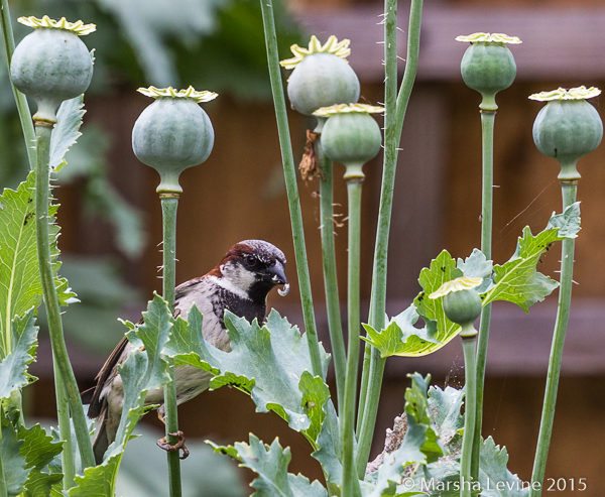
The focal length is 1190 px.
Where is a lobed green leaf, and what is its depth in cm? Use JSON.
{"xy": [258, 365], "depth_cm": 66.9}
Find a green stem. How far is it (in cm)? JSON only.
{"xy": [486, 252], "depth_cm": 67.2}
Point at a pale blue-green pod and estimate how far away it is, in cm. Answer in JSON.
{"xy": [173, 134], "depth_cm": 61.4}
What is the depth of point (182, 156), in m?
0.62
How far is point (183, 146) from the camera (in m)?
0.62
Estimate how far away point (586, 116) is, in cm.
65.4
